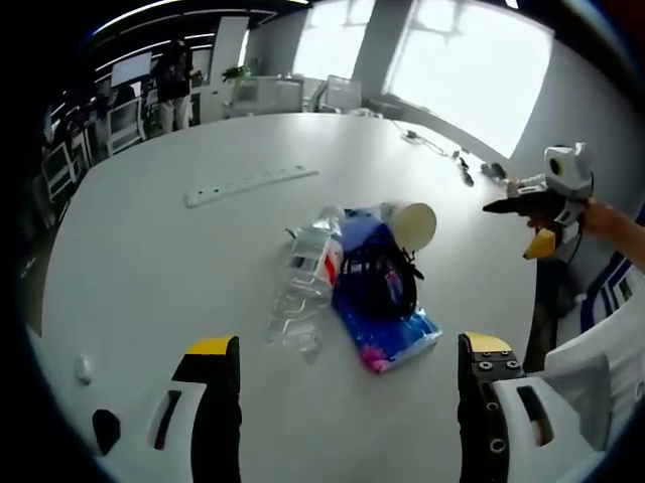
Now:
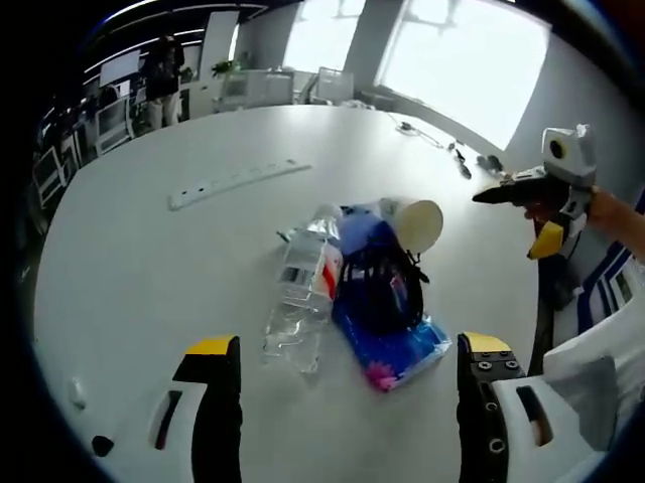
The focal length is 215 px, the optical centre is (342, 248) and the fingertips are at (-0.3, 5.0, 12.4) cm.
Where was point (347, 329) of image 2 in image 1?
[345, 315]
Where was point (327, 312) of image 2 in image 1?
[327, 298]
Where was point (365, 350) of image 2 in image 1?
[360, 334]
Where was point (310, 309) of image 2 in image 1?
[313, 292]
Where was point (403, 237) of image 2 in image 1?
[399, 237]
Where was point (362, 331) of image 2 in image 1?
[358, 318]
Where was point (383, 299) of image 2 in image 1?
[379, 291]
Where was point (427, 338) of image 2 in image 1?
[418, 326]
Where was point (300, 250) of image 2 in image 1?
[306, 242]
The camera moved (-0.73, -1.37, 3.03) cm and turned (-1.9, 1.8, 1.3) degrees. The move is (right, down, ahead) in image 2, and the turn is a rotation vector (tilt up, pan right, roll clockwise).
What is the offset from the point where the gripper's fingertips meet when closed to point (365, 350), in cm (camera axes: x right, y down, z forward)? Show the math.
Same point in image 1: (360, 334)
Lens distortion: too large to triangulate
Depth: about 18.7 cm
Right of the camera: about 2.1 cm
Down from the camera: about 9.8 cm
Offset = (right, down, depth) - fingertips = (2.1, 9.8, 18.7) - (-0.3, 5.0, 12.4) = (2.4, 4.8, 6.3) cm
Between the fingers? no
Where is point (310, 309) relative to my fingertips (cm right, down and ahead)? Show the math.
Same point in image 1: (313, 292)
Lens distortion: too large to triangulate
Depth: about 15.9 cm
Right of the camera: about -2.5 cm
Down from the camera: about 4.7 cm
Offset = (right, down, depth) - fingertips = (-2.5, 4.7, 15.9) - (-0.3, 5.0, 12.4) = (-2.2, -0.3, 3.5) cm
Between the fingers? no
